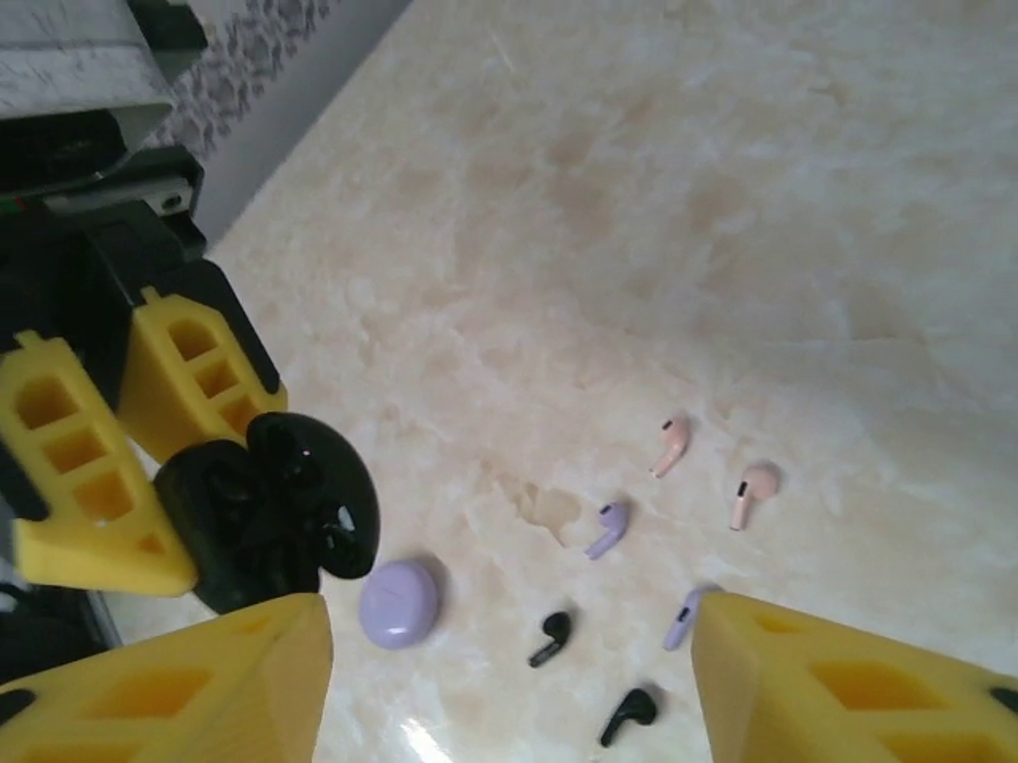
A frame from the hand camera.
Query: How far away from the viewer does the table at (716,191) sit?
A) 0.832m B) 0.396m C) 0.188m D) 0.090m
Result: B) 0.396m
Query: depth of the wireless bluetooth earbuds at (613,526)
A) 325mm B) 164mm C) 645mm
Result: A) 325mm
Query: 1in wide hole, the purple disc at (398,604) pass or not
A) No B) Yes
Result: A) No
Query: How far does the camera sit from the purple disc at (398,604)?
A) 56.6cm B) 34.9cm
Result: B) 34.9cm
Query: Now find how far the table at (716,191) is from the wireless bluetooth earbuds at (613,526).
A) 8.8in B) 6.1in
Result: A) 8.8in
